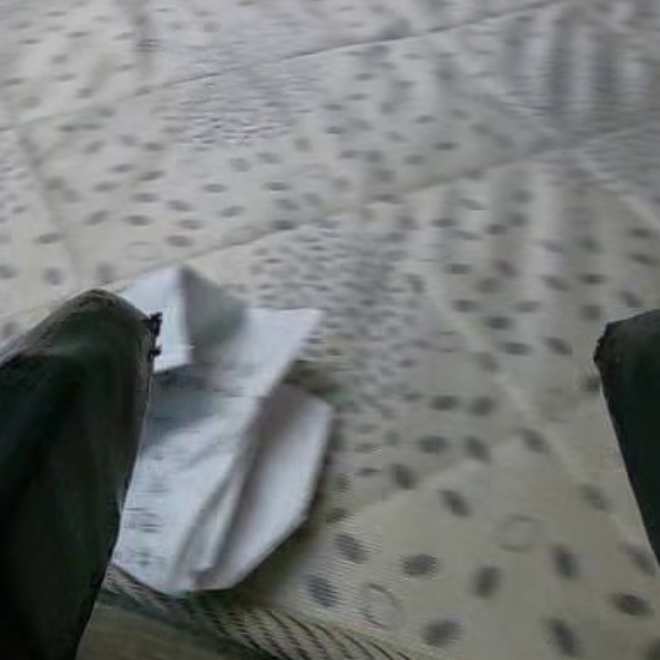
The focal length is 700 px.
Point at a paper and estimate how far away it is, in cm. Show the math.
Location: (209, 428)
Edge pixels: (221, 586), (227, 292)
Span in pixels = sqrt((227 - 221)^2 + (586 - 292)^2) = 294 px
Physical span ≈ 7.6 cm
Depth = focal length * physical span / span in pixels = 700 * 7.6 / 294 = 18.1 cm
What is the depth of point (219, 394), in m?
0.172
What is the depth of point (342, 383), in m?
0.206
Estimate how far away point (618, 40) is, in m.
0.353
